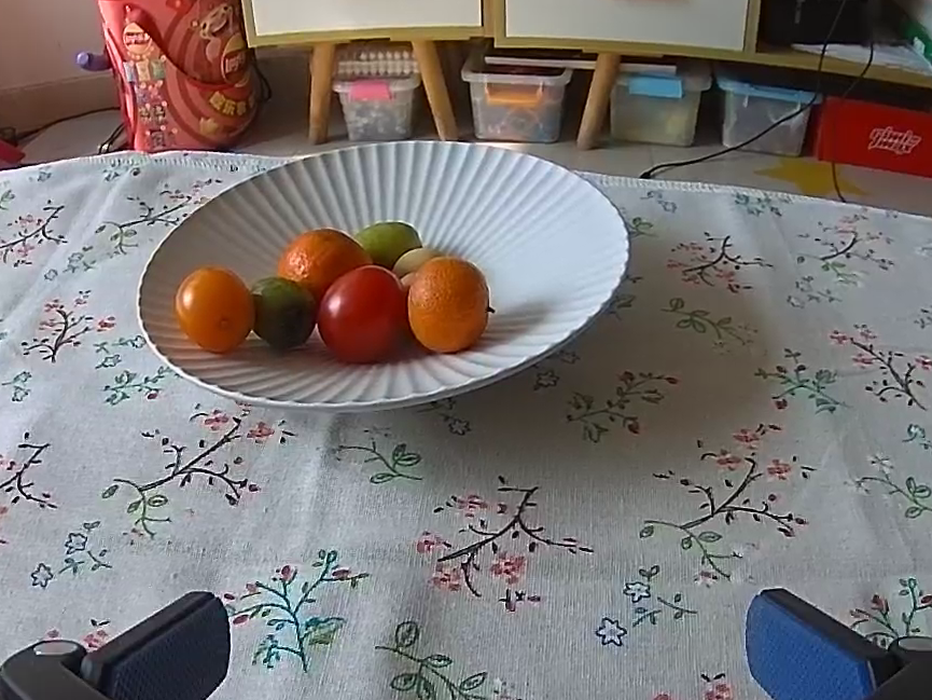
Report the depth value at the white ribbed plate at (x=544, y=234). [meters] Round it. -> The depth is 0.36 m.
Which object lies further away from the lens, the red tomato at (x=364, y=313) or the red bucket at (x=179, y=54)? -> The red bucket.
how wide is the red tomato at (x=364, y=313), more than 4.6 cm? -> no
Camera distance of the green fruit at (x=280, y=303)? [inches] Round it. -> I'd say 12 in.
